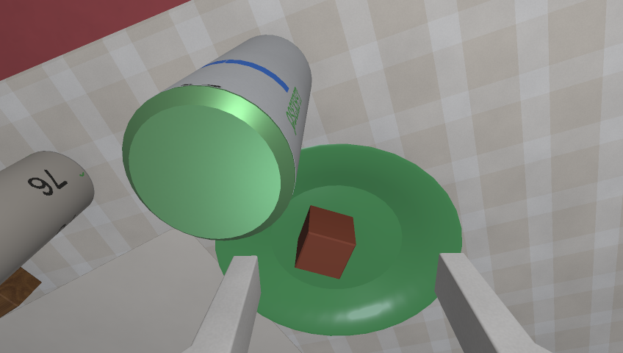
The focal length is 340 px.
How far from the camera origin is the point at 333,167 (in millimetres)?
233

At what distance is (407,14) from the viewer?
0.198 meters

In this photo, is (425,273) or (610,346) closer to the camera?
(425,273)

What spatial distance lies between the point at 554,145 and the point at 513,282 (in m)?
0.128

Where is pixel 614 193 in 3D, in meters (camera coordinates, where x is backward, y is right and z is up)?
(-0.248, 0.222, -0.013)

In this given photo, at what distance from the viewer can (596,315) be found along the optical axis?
1.012 feet

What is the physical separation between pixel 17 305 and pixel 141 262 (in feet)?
0.357

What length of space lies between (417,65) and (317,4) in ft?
0.232

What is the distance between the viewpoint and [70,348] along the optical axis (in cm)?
36.3

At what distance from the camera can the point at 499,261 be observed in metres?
0.283

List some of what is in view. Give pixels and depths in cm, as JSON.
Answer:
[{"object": "block", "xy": [325, 243], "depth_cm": 23.2}, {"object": "plate", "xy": [382, 255], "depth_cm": 28.0}, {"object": "cube", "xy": [16, 290], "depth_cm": 29.6}, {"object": "can", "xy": [223, 142], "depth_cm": 9.5}]

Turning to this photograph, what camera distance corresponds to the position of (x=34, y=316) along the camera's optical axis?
1.114 ft

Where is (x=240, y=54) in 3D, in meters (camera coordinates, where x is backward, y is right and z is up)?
(-0.139, -0.029, 0.050)

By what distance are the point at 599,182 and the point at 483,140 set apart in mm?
96

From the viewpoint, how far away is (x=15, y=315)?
34.0 cm

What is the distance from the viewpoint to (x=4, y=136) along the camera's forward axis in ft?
0.807

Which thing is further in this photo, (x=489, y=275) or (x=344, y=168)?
(x=489, y=275)

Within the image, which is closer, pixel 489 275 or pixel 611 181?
pixel 611 181
